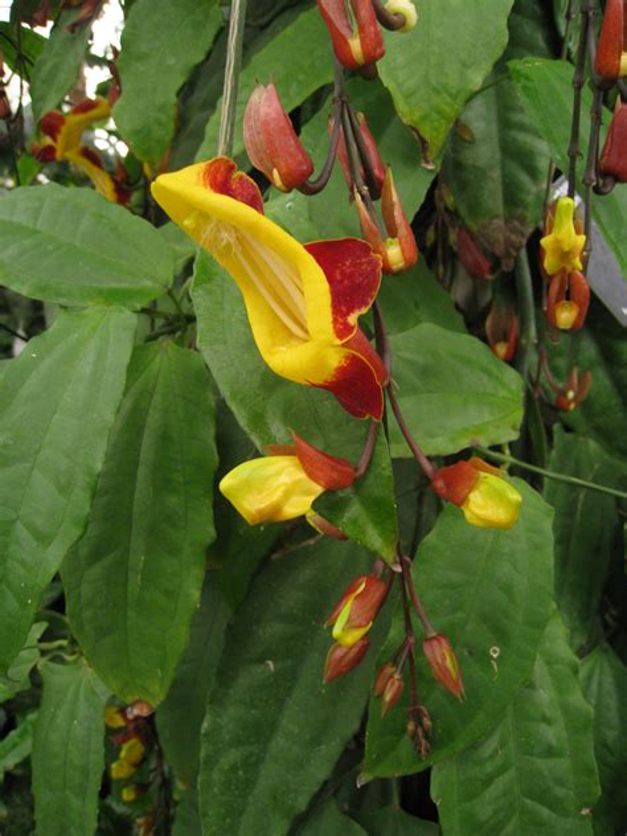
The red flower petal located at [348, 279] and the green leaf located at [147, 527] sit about 11.7 centimetres from each other.
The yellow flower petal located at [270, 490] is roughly 1.4 centimetres across.
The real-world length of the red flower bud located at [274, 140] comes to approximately 2.3 centimetres.
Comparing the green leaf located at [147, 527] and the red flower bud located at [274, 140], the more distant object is the green leaf.
